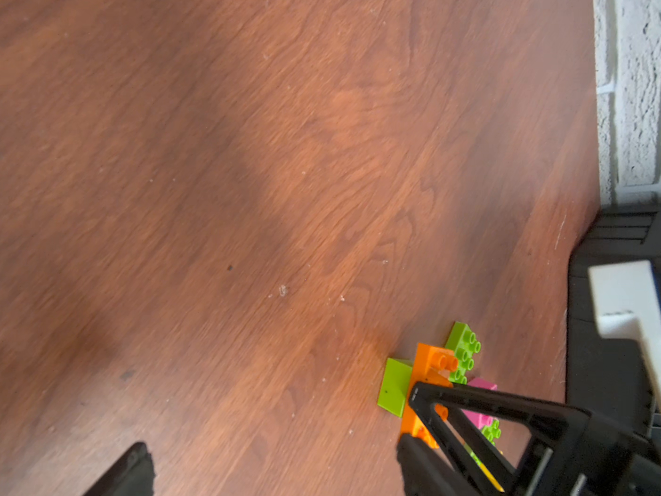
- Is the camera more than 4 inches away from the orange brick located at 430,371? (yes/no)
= yes
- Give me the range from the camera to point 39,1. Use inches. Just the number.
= 3.4
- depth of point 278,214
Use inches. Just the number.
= 6.1
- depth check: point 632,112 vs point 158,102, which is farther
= point 632,112
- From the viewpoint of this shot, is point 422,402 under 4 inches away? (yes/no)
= no
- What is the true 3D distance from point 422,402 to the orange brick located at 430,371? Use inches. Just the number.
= 0.7
